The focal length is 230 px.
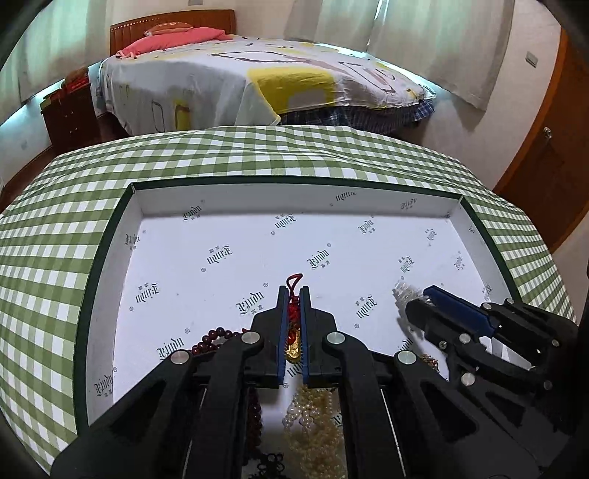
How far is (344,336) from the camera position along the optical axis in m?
0.079

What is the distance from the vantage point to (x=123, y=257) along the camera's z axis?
0.426 feet

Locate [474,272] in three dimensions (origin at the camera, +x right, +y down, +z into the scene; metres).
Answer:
(0.190, 0.037, 0.182)

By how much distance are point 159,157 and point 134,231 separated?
0.119 meters

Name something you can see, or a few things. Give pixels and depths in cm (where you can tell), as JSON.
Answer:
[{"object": "wooden door", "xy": [544, 155]}, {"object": "white tray", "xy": [294, 181], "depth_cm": 17.1}, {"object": "red-corded charm", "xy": [293, 311]}, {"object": "dark red bead bracelet", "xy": [217, 337]}]

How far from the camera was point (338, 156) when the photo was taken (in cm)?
29.5

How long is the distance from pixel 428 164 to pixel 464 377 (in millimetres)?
403

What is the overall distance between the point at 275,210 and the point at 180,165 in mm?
123

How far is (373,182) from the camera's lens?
0.184 meters

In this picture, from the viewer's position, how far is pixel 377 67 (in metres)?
0.905

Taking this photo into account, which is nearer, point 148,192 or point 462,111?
point 148,192

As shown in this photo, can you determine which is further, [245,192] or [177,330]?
[245,192]

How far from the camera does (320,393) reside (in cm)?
10.0

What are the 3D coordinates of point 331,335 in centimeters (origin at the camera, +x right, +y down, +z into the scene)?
(1.4, 3.7, 8.0)

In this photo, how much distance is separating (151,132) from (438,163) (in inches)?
33.26

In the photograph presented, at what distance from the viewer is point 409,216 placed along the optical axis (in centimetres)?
21.4

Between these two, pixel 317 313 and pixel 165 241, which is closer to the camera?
pixel 317 313

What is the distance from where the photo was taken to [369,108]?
0.584 m
